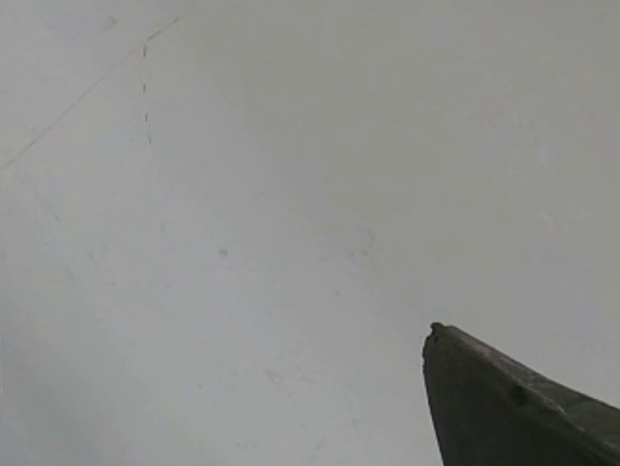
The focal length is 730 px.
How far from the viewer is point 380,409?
1.287 feet

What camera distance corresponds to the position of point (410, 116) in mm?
393

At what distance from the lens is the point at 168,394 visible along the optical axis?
15.00 inches

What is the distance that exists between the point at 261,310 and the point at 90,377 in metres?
0.099

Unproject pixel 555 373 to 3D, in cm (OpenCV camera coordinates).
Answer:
(12.9, 7.5, 40.2)

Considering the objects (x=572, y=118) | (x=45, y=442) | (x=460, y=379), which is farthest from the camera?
(x=572, y=118)

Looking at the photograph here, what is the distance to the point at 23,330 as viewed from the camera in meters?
0.373

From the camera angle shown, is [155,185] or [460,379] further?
[155,185]

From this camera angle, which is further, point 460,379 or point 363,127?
point 363,127

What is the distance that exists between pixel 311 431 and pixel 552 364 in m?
0.132

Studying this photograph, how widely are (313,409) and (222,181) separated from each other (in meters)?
0.130

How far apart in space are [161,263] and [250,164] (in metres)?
0.070

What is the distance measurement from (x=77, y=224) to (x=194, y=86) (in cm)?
9.6

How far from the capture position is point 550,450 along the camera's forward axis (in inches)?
3.82

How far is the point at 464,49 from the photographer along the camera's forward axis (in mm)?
396

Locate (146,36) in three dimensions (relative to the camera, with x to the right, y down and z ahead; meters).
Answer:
(-0.087, -0.104, 0.380)

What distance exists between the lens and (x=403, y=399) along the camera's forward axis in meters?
0.393

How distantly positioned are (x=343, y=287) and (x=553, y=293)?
111 mm

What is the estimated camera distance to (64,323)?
0.375 meters

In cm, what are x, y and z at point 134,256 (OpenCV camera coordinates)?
(-9.3, 1.2, 37.9)

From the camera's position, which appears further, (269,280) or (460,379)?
(269,280)

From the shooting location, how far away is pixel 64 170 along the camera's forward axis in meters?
0.375

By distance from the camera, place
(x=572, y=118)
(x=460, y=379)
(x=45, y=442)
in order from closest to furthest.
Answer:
1. (x=460, y=379)
2. (x=45, y=442)
3. (x=572, y=118)
